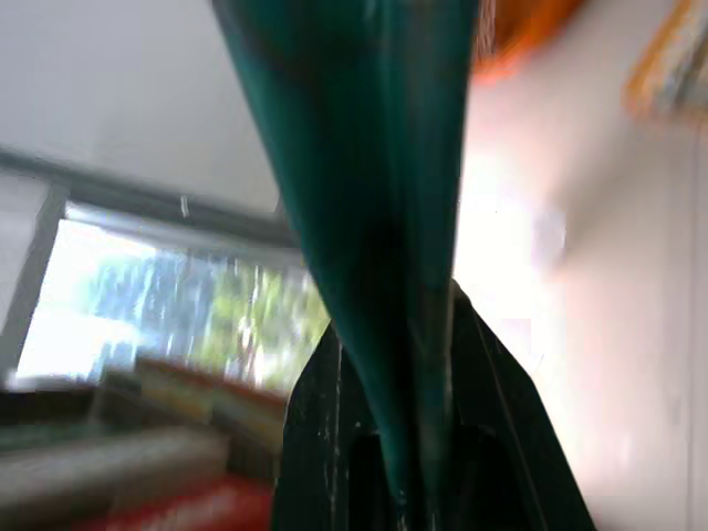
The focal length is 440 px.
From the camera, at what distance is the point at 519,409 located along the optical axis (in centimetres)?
6.3

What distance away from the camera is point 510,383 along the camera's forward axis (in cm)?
6.6

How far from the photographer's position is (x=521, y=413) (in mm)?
63

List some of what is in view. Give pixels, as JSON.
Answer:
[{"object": "teal book", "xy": [354, 165]}]

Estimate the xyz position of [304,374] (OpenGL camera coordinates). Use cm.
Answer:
(-0.8, -1.7, -6.8)

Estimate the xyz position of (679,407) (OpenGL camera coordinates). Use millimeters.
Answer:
(231, -100, -307)

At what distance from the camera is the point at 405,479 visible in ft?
0.208

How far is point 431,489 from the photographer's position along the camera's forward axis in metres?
0.062

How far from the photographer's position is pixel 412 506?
2.48 inches

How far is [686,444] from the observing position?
297 mm

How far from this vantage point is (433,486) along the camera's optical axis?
2.45 inches
